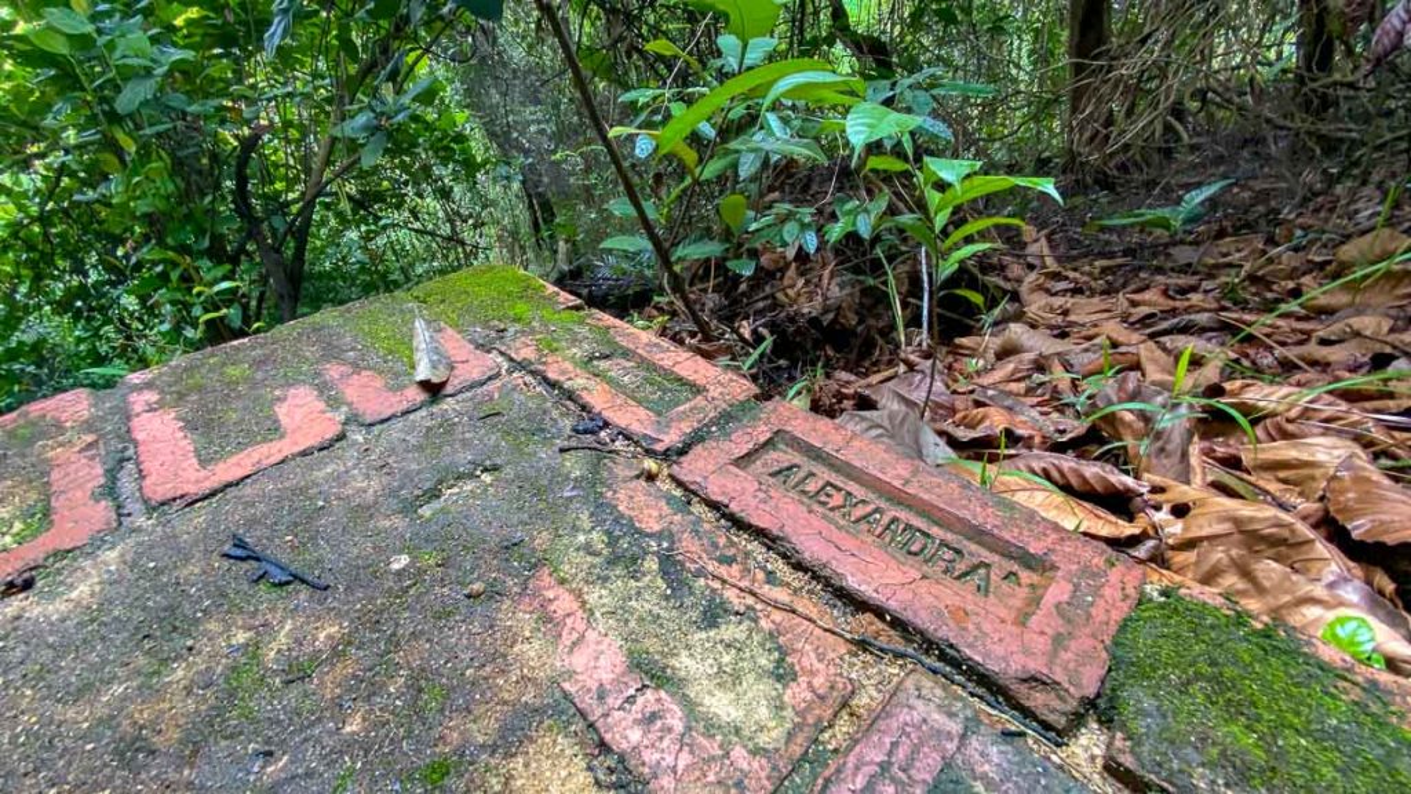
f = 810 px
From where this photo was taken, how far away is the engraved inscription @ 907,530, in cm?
about 38.4 centimeters
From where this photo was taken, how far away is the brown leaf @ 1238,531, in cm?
about 39.0 centimeters
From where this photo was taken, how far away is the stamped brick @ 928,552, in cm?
about 37.2 centimeters
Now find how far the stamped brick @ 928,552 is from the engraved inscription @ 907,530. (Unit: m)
about 0.015 meters
